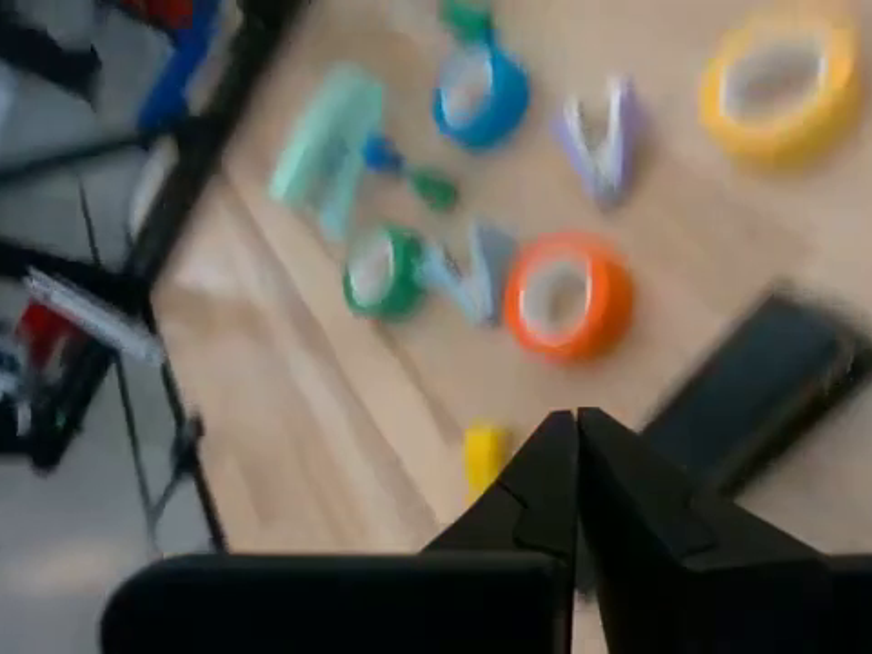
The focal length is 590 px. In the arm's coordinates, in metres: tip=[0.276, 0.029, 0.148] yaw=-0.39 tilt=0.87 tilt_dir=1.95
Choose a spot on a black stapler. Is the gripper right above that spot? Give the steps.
Black stapler: at (758, 393)
Where the gripper would land: (763, 446)
Offset right in the image ≈ 0.001 m
Offset up in the image ≈ 0.017 m
Image right, in the arm's axes = (cos(yaw), sin(yaw)) = (cos(-0.39), sin(-0.39)) = (0.925, -0.380)
Image up, in the arm's axes = (-sin(yaw), cos(yaw)) = (0.380, 0.925)
Move = offset right × image right + offset up × image up = 0.001 × (0.925, -0.380) + 0.017 × (0.380, 0.925) = (0.007, 0.015) m
Target = tip + move = (0.276, 0.029) + (0.007, 0.015) = (0.283, 0.044) m
Distance to move = √(0.007² + 0.015²) = 0.017 m
Lined up (within 0.02 m)? 0.017 < 0.02, so yes
